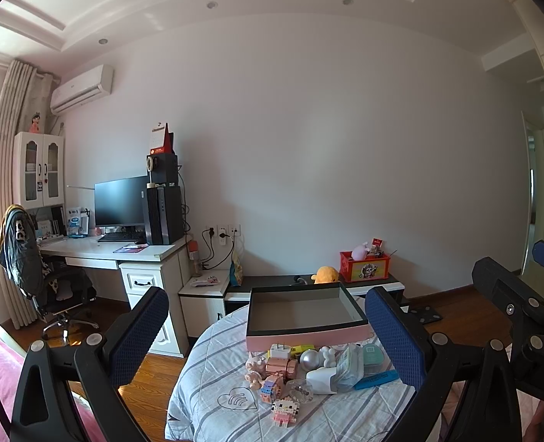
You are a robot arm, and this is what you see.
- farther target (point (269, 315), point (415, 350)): point (269, 315)
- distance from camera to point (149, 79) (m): 1.56
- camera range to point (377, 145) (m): 1.63
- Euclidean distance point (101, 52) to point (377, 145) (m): 2.76
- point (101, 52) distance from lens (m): 1.45
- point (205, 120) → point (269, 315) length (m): 1.49
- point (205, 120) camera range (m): 1.62
